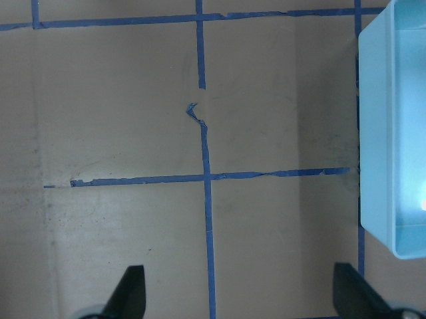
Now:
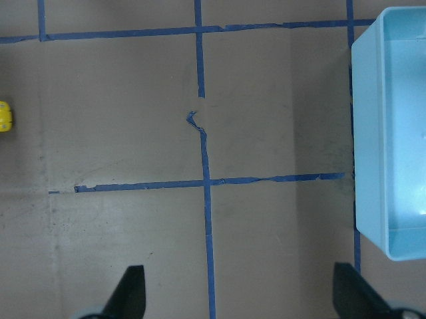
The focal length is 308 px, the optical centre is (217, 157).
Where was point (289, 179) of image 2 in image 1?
[293, 173]
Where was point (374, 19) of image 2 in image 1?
[383, 7]
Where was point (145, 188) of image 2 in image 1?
[143, 182]
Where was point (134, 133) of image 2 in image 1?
[132, 126]
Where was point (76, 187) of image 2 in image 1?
[72, 182]
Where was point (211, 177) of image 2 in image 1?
[211, 172]
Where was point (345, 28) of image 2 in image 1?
[352, 16]
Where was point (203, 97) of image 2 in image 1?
[203, 88]
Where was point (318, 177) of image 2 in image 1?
[322, 172]
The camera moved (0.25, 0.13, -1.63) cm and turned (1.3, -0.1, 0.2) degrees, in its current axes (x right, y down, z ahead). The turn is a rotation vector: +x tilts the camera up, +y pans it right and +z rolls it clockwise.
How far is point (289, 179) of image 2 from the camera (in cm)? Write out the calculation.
Same point in image 1: (293, 173)
Lens distortion: small
With the camera's turn undone = (293, 173) rotated by (-1.3, 0.1, -0.2) degrees = (294, 180)
Parallax in x = 294 - 289 = 5 px, too small to triangulate
Estimated depth: about 49.2 cm
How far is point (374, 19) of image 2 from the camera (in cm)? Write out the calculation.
Same point in image 1: (383, 7)
Lens distortion: small
With the camera's turn undone = (383, 7) rotated by (-1.3, 0.1, -0.2) degrees = (381, 15)
Parallax in x = 381 - 374 = 7 px, too small to triangulate
Estimated depth: about 48.0 cm
